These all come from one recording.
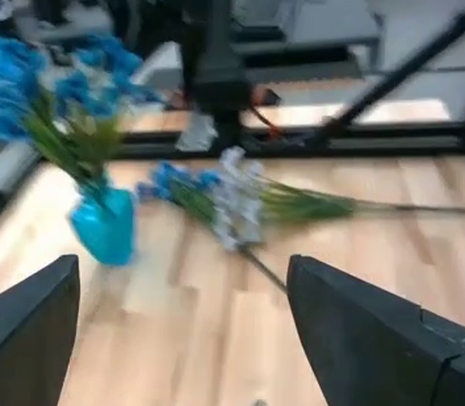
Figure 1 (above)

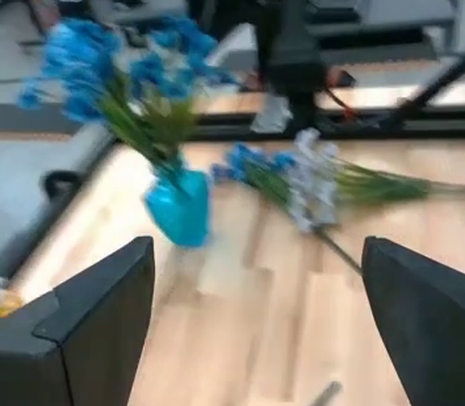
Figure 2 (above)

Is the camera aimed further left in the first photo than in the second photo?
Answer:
no
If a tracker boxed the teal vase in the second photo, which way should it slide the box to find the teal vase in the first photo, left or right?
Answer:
left
